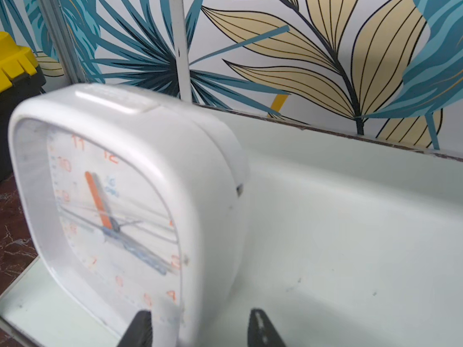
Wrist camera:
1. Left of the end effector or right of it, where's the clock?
Left for the clock.
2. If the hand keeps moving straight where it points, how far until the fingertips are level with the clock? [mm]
Roughly 21 millimeters.
